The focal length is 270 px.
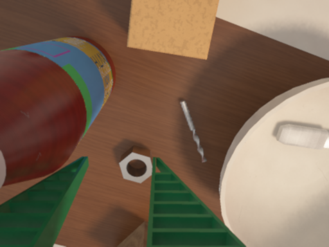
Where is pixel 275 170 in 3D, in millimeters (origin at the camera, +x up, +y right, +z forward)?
(-41, 96, 233)

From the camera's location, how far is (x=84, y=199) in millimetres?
246

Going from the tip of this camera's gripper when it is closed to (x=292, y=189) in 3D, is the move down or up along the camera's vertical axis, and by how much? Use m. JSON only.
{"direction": "down", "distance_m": 0.039}

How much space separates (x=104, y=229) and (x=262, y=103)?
0.611 feet

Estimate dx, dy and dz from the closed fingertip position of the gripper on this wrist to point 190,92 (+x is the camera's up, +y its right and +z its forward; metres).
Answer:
(0.044, 0.043, 0.070)

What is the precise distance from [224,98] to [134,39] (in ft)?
0.308

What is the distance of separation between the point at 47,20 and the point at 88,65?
7.4 cm

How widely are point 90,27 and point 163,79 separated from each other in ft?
0.211

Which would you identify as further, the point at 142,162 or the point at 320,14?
the point at 142,162

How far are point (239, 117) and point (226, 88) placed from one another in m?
0.028

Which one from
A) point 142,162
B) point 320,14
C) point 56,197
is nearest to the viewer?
point 56,197

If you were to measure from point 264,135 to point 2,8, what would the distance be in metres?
0.217

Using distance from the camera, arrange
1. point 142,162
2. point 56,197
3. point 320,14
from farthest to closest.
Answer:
point 142,162
point 320,14
point 56,197

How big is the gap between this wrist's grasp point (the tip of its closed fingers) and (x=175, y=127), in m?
0.089

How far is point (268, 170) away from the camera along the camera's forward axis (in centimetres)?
23.3

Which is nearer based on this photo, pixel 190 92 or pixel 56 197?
pixel 56 197

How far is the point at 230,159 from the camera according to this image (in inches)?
6.80

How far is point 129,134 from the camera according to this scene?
223mm

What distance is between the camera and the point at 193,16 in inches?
5.77

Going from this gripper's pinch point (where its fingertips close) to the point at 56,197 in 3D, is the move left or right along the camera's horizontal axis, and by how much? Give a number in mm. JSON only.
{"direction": "left", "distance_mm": 21}

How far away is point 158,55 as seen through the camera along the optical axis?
20.0cm

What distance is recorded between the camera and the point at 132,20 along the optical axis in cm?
14.7

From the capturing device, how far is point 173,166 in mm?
235

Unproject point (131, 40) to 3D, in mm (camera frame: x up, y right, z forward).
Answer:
(47, -19, 151)

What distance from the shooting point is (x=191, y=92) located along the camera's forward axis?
0.690ft

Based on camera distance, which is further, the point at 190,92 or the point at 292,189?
the point at 292,189

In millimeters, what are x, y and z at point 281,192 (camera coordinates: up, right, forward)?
(-61, 105, 240)
